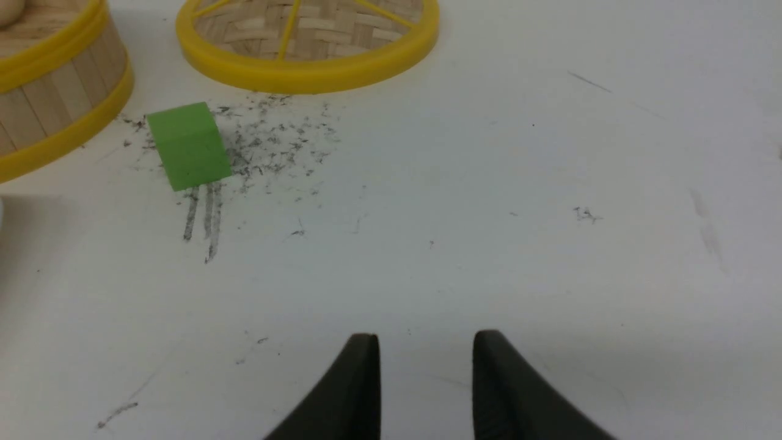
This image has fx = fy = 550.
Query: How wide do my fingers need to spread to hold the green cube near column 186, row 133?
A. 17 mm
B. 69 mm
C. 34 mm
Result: C
